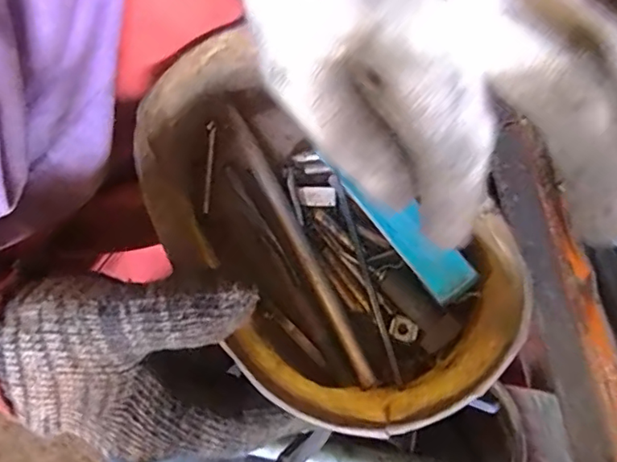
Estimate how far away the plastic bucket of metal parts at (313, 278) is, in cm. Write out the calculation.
Edge pixels: (138, 110), (502, 374)
Actual span ≈ 21.7 cm
Span in pixels = √((502 − 138)² + (374 − 110)²) = 450 px
Focal length ≈ 560 px
Distance = focal length × actual span / span in pixels = 560 × 21.7 / 450 = 27.0 cm
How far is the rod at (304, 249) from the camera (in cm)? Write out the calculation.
Edge pixels: (226, 108), (374, 386)
Actual span ≈ 16.3 cm
Span in pixels = √((374 − 226)² + (386 − 108)²) = 315 px
Distance = focal length × actual span / span in pixels = 560 × 16.3 / 315 = 29.0 cm
